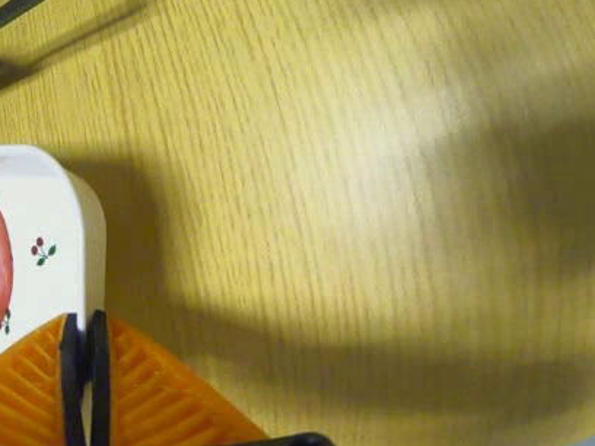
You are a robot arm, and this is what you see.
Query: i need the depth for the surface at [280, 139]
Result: 15.9 centimetres
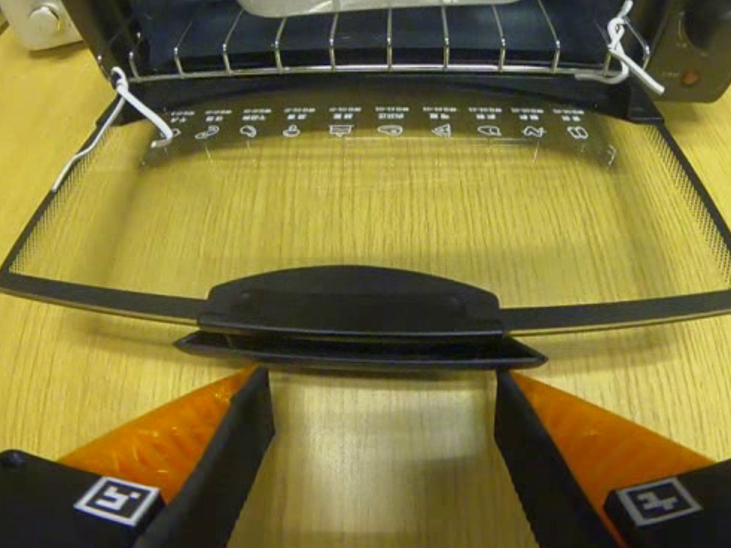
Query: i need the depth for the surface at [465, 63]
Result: 19.5 centimetres
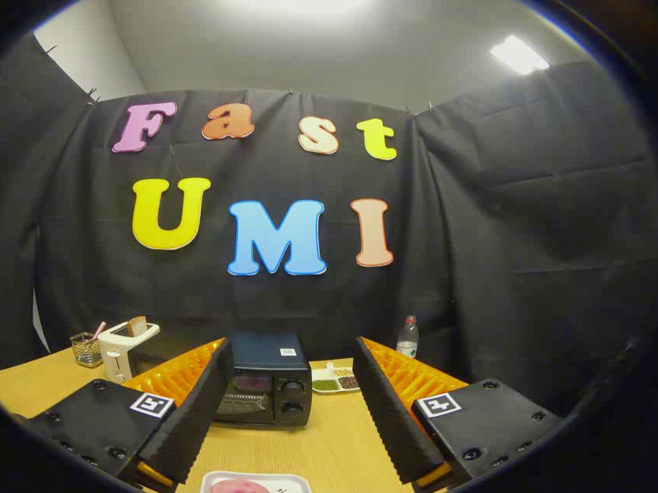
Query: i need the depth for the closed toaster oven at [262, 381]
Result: 33.7 centimetres
